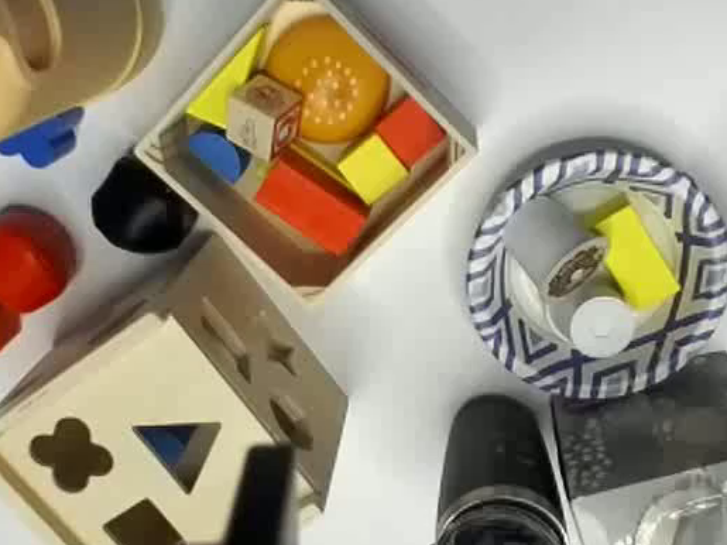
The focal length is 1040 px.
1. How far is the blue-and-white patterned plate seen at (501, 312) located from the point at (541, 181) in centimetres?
Approximately 8.6 centimeters.
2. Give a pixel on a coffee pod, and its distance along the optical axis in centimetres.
(559, 244), 57.0 centimeters
